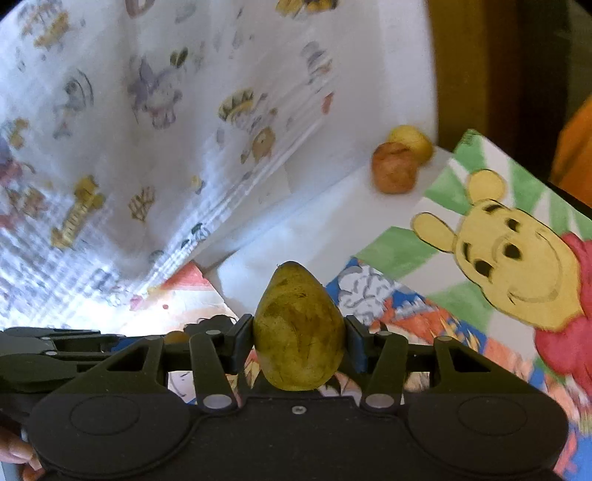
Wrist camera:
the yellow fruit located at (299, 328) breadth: 4.1cm
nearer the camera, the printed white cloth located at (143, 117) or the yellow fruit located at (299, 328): the yellow fruit
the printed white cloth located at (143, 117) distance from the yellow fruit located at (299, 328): 19.6cm
